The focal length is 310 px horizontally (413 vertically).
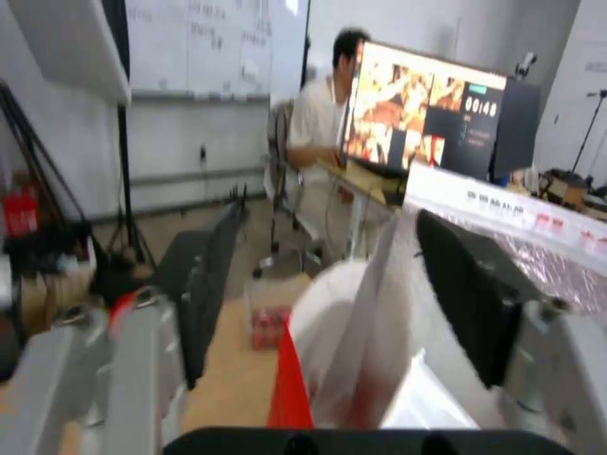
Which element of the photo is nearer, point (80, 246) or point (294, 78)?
point (80, 246)

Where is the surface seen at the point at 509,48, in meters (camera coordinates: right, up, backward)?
(3.171, 2.076, -4.676)

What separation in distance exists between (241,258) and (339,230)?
0.915 metres

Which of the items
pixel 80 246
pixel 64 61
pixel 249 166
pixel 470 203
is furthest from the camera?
pixel 249 166

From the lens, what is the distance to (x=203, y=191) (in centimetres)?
289.4

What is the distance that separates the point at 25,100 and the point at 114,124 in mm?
501

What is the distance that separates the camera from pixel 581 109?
12.762ft

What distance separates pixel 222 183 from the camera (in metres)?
3.002

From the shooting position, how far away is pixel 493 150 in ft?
4.267

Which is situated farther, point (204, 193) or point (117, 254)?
point (204, 193)

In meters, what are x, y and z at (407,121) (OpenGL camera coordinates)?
(0.437, 0.339, -1.283)

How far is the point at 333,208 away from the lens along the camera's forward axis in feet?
6.118

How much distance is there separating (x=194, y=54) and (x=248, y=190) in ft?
3.758

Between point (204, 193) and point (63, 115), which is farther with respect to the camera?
point (204, 193)

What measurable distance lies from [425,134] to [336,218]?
27.72 inches

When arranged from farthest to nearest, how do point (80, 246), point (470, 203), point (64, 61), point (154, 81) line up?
point (154, 81)
point (80, 246)
point (64, 61)
point (470, 203)

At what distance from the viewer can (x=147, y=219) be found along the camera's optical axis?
263.8cm

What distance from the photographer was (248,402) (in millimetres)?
489

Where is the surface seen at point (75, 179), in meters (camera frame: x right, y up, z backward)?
(-1.688, 0.272, -2.249)

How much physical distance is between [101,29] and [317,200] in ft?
3.975

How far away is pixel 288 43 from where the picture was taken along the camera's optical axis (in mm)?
2803

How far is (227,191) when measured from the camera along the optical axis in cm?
305.5

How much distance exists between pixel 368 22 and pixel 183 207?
2347 millimetres
